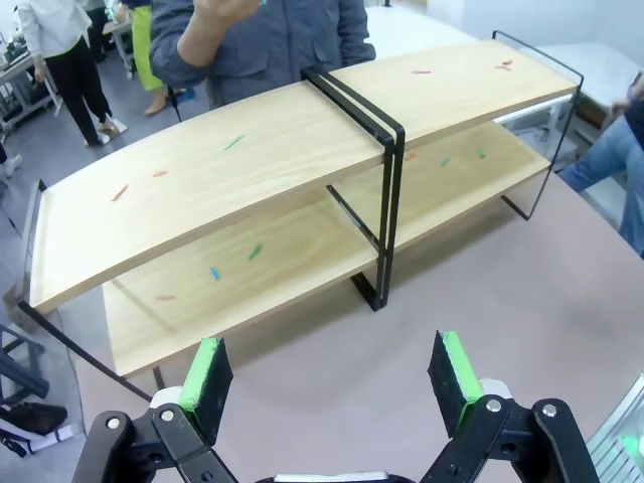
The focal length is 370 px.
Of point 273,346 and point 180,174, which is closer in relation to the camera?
point 180,174

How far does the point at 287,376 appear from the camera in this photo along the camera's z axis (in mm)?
566

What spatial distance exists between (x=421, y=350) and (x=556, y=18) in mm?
2245

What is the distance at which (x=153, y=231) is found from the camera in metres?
0.320

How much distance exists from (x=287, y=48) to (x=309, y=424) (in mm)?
751

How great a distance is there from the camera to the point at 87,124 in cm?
262.2

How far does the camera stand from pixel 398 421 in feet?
1.668

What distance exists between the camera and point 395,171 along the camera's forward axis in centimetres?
38.6

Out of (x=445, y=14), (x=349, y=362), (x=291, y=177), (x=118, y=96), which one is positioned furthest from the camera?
(x=118, y=96)

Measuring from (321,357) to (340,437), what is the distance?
0.136m

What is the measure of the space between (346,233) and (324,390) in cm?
24.9

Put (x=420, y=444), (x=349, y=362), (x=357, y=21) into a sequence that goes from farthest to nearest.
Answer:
(x=357, y=21)
(x=349, y=362)
(x=420, y=444)

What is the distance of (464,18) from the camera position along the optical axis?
4.662 ft

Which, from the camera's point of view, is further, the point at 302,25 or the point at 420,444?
the point at 302,25

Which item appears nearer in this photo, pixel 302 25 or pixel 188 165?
pixel 188 165

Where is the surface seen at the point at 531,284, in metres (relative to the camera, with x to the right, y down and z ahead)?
(0.408, 0.073, 0.628)

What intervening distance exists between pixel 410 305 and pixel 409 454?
25.8 centimetres

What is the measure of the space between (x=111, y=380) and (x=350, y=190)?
1.815ft

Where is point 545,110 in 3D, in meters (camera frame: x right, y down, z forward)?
(1.087, -0.664, 1.455)

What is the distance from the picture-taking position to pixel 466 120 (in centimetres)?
39.1

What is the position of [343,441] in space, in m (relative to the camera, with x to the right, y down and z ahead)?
(0.032, 0.293, 0.496)

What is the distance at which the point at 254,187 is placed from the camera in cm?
34.2

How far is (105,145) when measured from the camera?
9.391 feet
